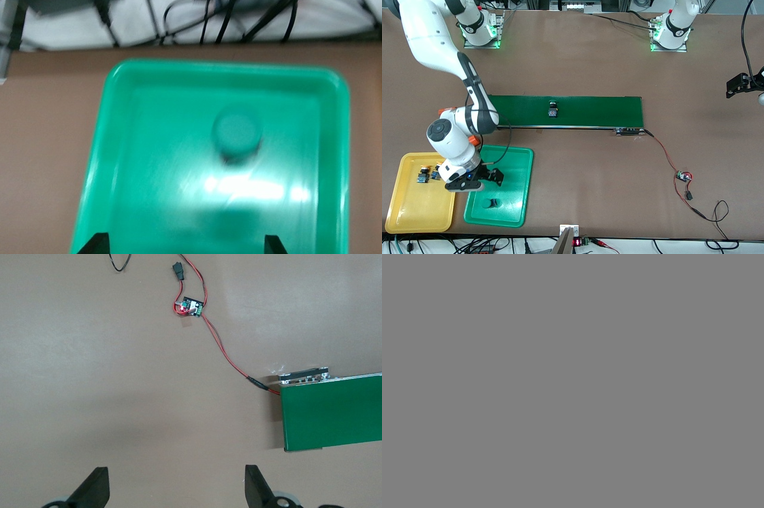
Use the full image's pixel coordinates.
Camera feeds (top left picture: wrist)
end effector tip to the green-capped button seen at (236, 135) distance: 0.088 metres
